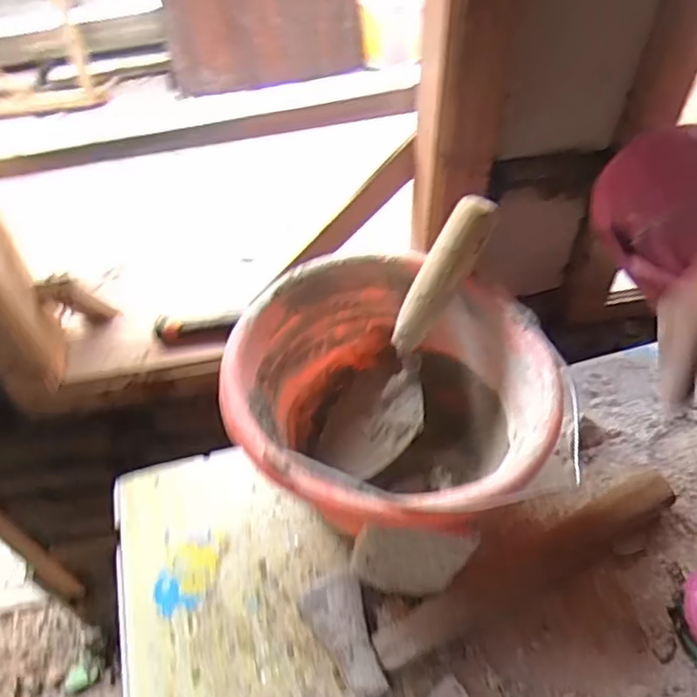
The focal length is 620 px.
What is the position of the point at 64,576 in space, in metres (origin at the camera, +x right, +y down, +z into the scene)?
(-0.494, 0.397, 1.085)

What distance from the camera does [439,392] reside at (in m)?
0.58

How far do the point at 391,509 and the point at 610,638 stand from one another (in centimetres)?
23.8

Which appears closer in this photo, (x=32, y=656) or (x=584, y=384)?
(x=584, y=384)

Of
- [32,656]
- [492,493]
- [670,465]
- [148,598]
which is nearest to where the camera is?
[492,493]

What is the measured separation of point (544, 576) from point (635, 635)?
80 millimetres

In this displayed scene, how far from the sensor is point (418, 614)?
1.571ft

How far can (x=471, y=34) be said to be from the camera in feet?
1.52

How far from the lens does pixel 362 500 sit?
15.51 inches

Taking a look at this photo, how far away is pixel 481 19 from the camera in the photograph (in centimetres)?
45.9

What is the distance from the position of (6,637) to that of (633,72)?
140.6 cm

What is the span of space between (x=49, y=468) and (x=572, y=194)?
708 mm

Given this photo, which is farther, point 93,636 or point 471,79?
point 93,636

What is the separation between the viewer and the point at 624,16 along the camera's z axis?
0.50m

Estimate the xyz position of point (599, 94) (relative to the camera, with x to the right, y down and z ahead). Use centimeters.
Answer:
(22.0, -22.2, 54.7)

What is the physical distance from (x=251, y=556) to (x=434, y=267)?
0.29 metres

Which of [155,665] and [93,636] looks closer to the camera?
[155,665]

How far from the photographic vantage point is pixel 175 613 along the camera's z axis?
1.672 ft

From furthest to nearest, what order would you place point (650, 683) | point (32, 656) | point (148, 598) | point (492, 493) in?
point (32, 656)
point (148, 598)
point (650, 683)
point (492, 493)

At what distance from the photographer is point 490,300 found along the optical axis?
505 mm

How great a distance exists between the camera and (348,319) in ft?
1.88

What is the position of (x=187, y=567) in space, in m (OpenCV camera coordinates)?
(-0.137, 0.186, 0.530)

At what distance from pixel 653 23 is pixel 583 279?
11.14 inches
